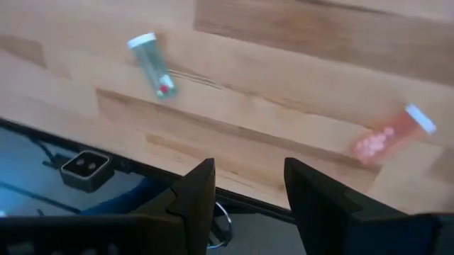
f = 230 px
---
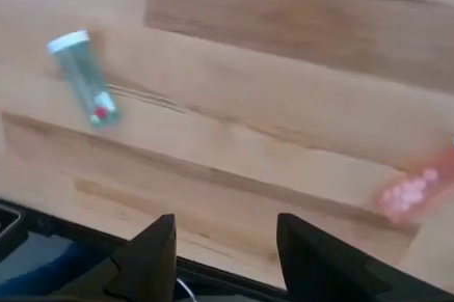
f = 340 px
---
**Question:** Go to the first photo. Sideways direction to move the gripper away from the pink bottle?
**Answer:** Left

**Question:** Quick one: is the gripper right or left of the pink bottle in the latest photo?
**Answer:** Left

